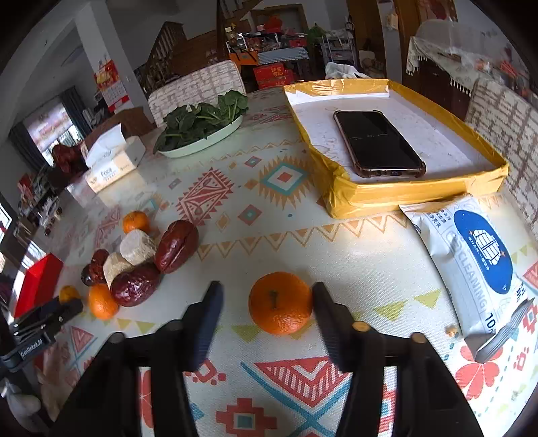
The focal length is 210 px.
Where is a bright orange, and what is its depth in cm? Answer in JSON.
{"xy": [279, 299], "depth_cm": 9.8}
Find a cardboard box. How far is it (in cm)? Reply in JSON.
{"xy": [113, 169], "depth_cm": 33.0}
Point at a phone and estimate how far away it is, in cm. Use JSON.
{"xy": [378, 149], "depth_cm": 17.9}
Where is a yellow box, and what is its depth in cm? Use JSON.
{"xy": [346, 198], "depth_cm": 12.8}
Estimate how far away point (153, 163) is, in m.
0.337
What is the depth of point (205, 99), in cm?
68.2
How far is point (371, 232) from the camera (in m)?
0.141
